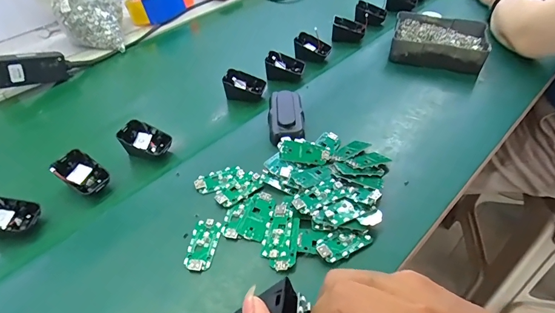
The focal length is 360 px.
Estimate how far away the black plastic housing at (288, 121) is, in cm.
53.6
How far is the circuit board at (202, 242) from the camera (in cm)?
40.0
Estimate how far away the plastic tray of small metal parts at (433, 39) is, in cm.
66.3
